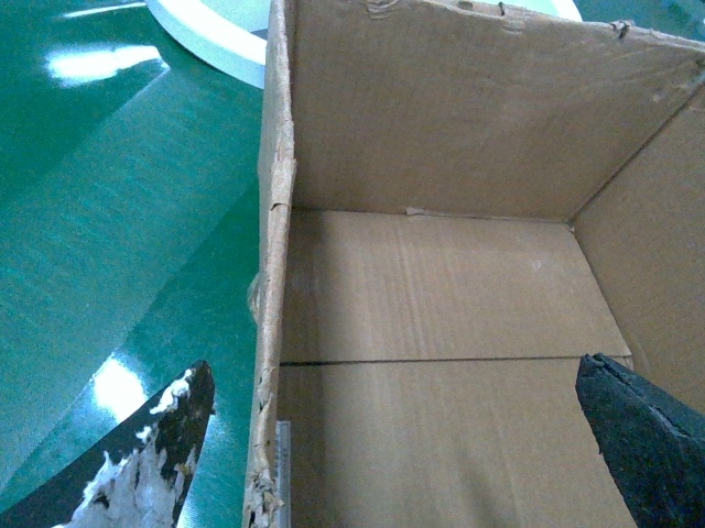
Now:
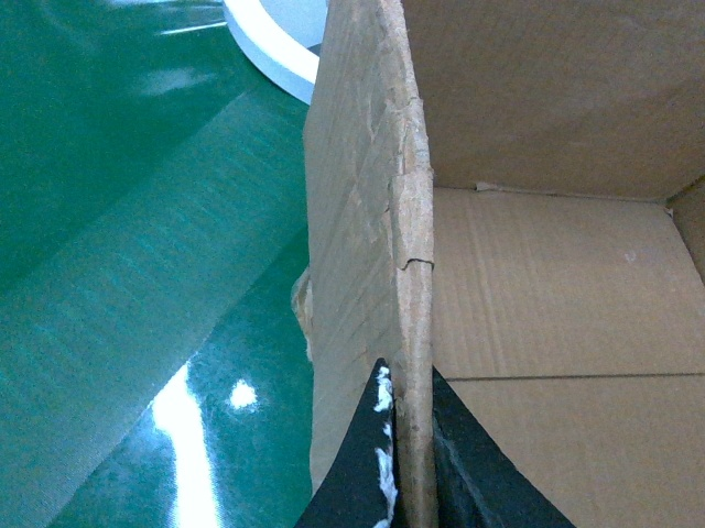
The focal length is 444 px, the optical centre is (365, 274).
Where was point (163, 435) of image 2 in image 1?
[108, 407]
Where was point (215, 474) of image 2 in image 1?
hidden
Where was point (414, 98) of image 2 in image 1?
moved
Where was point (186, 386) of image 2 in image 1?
[131, 356]
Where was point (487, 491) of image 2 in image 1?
on the gripper
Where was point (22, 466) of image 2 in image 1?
out of view
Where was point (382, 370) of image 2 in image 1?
on the gripper
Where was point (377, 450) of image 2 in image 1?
on the gripper
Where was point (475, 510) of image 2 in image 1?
on the gripper
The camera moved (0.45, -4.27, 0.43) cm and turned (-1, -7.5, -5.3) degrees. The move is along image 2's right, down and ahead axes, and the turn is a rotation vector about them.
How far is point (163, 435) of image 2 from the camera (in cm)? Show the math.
Match in image 1: (108, 407)
Lens distortion: small
Without the rotation = (108, 407) rotated by (1, 7.5, 5.3) degrees = (172, 370)
Shift in y = 370 - 435 = -65 px
Pixels from centre = 370 - 274 = 96 px
Depth = (focal length * move down - pixels from centre * move ahead) / shift = (444 * (-4.27) - 96 * 0.43) / (-65) = (-1895.88 - 41.28) / (-65) = -1937.16 / (-65) = 29.8 cm
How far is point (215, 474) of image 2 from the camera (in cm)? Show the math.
Match in image 1: hidden, so can't triangulate
Depth ~ 30.1 cm
